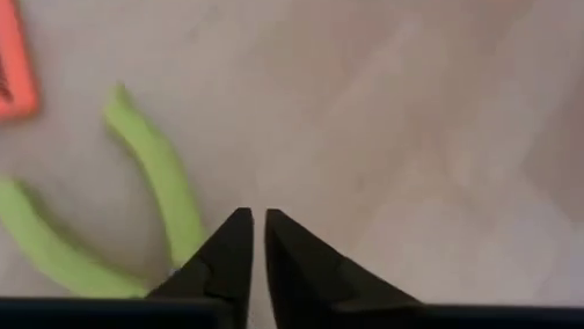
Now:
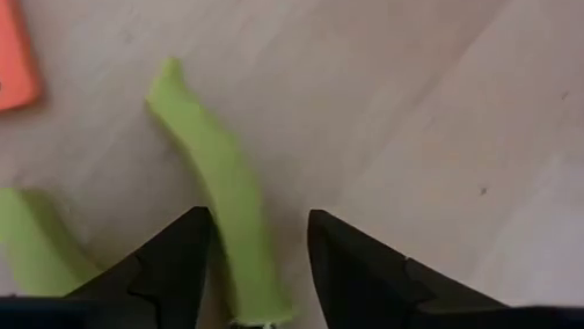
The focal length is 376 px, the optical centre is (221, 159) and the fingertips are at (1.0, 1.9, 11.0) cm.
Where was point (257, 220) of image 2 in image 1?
[188, 198]
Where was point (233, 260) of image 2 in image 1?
[170, 224]
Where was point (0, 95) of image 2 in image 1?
[12, 103]
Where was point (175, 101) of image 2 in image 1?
[125, 116]
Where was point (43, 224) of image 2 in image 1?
[37, 209]
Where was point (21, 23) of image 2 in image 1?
[30, 56]
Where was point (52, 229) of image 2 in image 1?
[44, 214]
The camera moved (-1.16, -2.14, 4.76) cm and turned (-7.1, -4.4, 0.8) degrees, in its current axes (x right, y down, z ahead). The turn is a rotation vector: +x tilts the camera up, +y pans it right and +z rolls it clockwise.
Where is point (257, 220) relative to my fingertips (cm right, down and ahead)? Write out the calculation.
Match in image 1: (188, 198)
Lens distortion: small
With the camera's turn undone = (188, 198) rotated by (7.1, 4.4, -0.8) degrees = (217, 151)
Disparity in y = 151 − 220 = -69 px
Pixels from centre = 151 − 159 = -8 px
Depth = (focal length × move down − pixels from centre × move ahead) ÷ disparity = (376 × (-2.14) − (-8) × 4.76) ÷ (-69) = (-804.64 − (-38.08)) ÷ (-69) = -766.56 ÷ (-69) = 11.1 cm
Right of the camera = (x − centre x) × depth ÷ focal length = (257 − 221) × 11.1 ÷ 376 = 1.1 cm
Down from the camera = (y − centre y) × depth ÷ focal length = (220 − 159) × 11.1 ÷ 376 = 1.8 cm
Offset = (right, down, depth) − fingertips = (1.1, 1.8, 11.1) − (1.0, 1.9, 11.0) = (0.1, -0.1, 0.1) cm
If I closed now, would that point be between the fingertips? yes
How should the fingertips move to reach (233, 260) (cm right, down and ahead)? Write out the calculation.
Match in image 1: (170, 224)
Lens distortion: small
With the camera's turn undone = (170, 224) rotated by (7.1, 4.4, -0.8) degrees = (200, 177)
Disparity in y = 177 − 260 = -83 px
Pixels from centre = 177 − 159 = 18 px
Depth = (focal length × move down − pixels from centre × move ahead) ÷ disparity = (376 × (-2.14) − 18 × 4.76) ÷ (-83) = (-804.64 − 85.68) ÷ (-83) = -890.32 ÷ (-83) = 10.7 cm
Right of the camera = (x − centre x) × depth ÷ focal length = (233 − 221) × 10.7 ÷ 376 = 0.3 cm
Down from the camera = (y − centre y) × depth ÷ focal length = (260 − 159) × 10.7 ÷ 376 = 2.9 cm
Offset = (right, down, depth) − fingertips = (0.3, 2.9, 10.7) − (1.0, 1.9, 11.0) = (-0.7, 1.0, -0.3) cm
If I closed now, would that point be between the fingertips? yes
